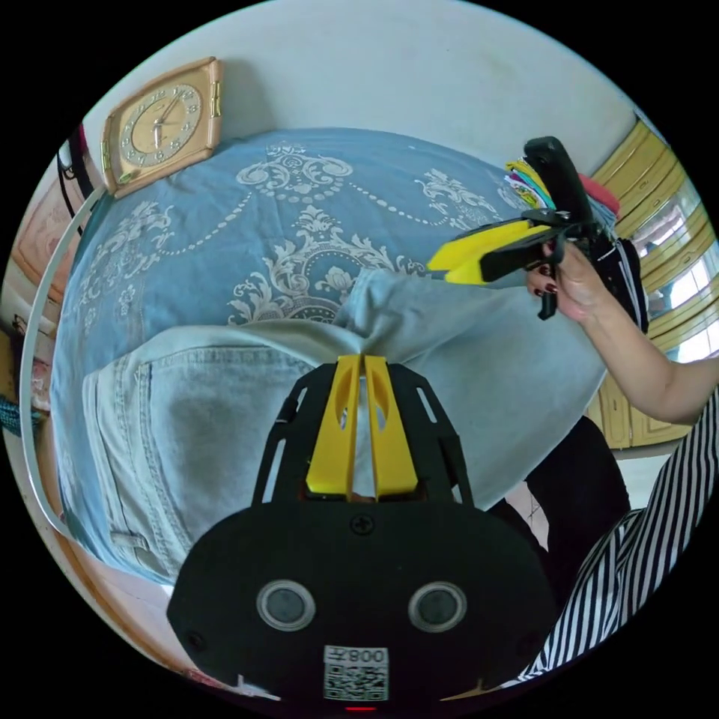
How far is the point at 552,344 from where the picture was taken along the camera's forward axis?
320mm

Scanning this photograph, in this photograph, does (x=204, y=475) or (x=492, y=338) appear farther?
(x=492, y=338)

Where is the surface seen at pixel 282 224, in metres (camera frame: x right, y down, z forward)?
(-0.140, -0.242, 0.298)

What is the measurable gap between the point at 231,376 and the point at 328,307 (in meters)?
0.155

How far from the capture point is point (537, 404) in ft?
0.922

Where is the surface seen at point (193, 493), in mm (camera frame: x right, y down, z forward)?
(-202, 153, 171)

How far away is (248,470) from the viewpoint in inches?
8.10

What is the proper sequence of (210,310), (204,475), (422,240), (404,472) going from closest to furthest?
(404,472)
(204,475)
(210,310)
(422,240)

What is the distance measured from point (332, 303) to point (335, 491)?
254mm

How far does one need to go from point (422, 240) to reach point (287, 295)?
272 millimetres

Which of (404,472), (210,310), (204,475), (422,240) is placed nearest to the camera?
(404,472)

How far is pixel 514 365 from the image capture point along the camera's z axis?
28.8cm

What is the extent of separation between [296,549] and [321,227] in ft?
1.299

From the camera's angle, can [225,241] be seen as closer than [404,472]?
No

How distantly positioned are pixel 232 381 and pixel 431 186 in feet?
2.075

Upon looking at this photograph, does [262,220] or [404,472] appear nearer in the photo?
[404,472]

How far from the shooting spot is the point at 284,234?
293mm

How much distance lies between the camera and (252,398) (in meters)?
0.229

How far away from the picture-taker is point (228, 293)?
25.2 cm

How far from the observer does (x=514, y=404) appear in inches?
10.67

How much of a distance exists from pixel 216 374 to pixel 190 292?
142mm

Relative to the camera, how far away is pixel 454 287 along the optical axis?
0.999 ft

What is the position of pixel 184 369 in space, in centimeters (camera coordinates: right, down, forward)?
(-23.6, 0.6, 21.6)
